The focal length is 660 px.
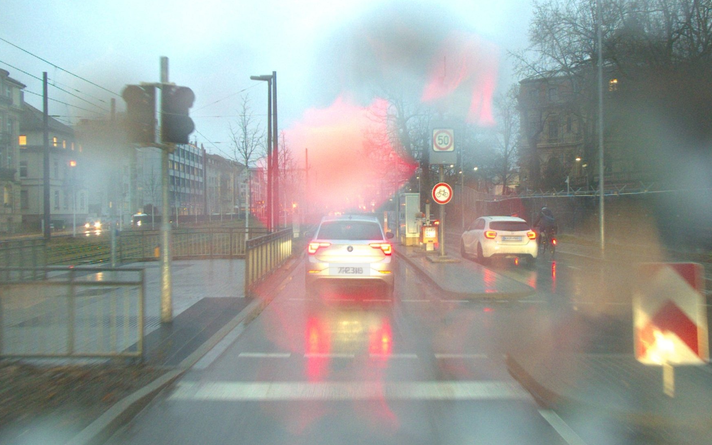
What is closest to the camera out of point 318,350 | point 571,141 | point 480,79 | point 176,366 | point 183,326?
point 571,141

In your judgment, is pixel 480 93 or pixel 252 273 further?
pixel 480 93

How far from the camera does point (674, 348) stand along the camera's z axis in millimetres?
5099

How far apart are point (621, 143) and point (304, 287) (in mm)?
7249

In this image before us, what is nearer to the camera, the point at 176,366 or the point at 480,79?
the point at 176,366

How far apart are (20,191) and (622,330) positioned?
8257 cm

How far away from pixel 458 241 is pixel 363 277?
803cm

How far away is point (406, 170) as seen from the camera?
1906 centimetres

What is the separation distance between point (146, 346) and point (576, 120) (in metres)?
4.52

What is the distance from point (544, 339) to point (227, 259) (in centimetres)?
1617

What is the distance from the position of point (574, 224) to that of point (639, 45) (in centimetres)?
144

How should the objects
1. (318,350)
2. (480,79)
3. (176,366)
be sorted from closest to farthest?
(176,366) < (318,350) < (480,79)

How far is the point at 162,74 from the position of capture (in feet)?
29.1

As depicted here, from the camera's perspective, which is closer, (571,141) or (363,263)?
(571,141)

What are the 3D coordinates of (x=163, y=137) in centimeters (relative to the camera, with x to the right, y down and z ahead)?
(-252, -105, 862)

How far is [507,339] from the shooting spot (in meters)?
5.46

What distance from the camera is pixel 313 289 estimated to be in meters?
11.5

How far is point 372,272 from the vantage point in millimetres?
11628

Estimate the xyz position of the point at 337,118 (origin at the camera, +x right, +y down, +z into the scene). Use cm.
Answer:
(-53, -289, 1904)

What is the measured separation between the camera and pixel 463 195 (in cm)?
1907

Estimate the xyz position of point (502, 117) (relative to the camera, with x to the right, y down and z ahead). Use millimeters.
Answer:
(4208, -2860, 18708)

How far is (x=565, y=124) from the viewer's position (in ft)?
17.9

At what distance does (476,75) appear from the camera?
18.5 metres
